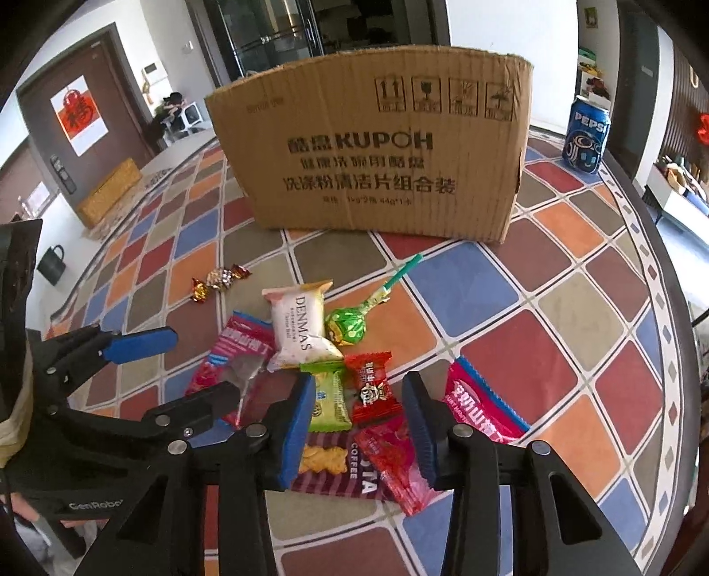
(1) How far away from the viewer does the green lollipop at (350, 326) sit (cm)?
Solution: 16.4
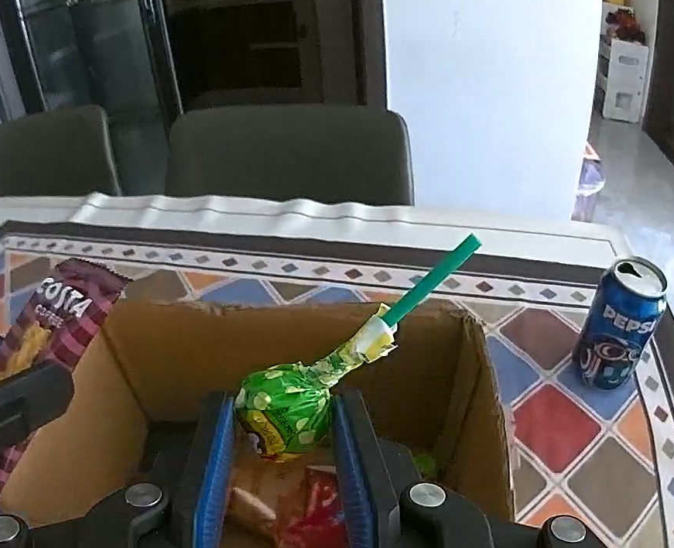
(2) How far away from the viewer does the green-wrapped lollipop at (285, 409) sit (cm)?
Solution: 11.1
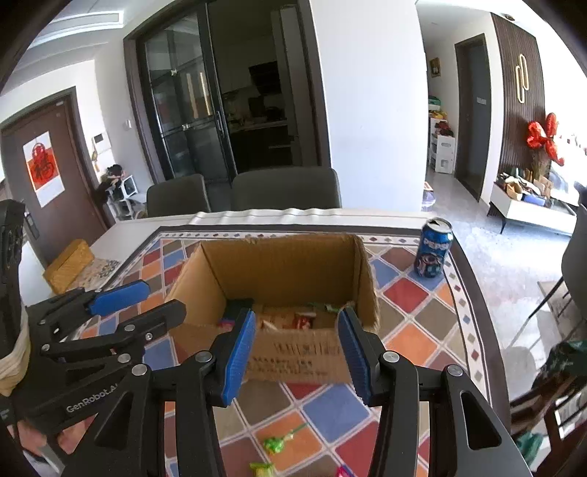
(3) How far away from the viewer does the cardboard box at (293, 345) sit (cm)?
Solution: 19.6
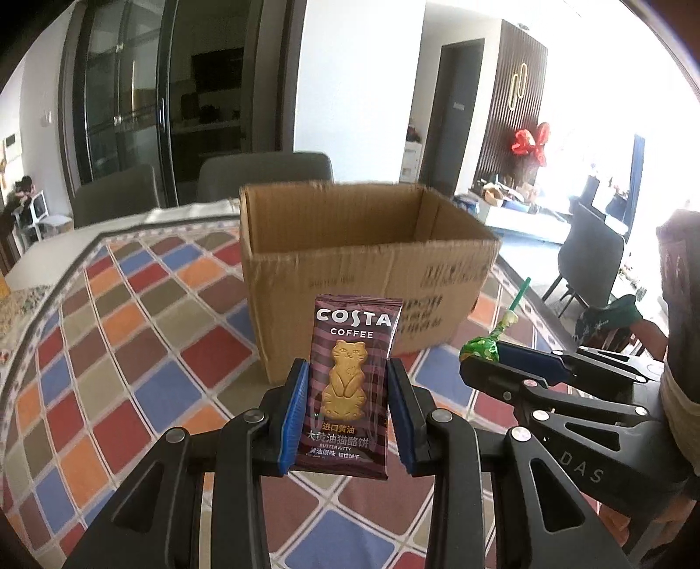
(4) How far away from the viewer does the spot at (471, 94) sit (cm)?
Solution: 205.3
